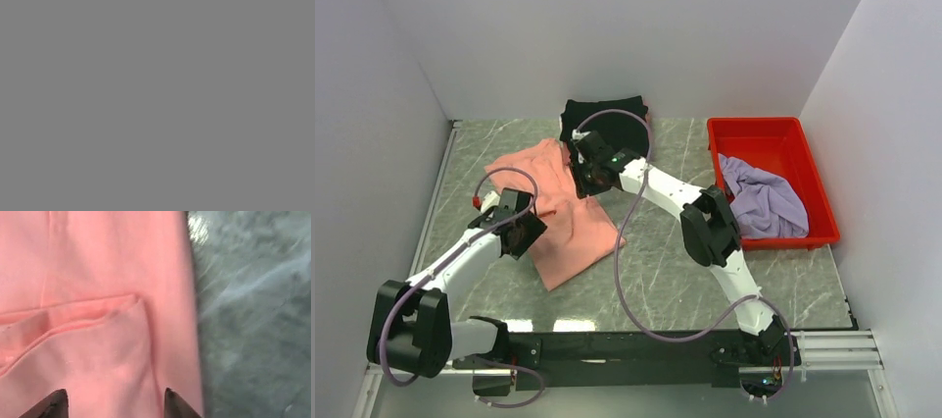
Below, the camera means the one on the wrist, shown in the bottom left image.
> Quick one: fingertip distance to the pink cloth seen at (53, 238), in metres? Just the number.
0.091
